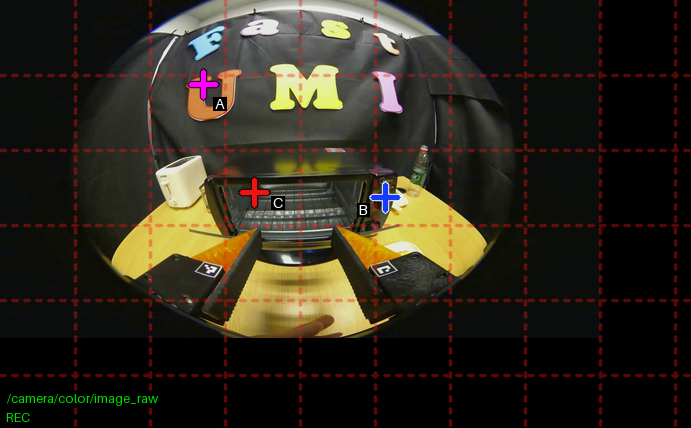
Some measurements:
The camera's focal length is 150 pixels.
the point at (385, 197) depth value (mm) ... 214
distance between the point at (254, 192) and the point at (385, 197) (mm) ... 343
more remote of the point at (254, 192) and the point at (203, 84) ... point at (203, 84)
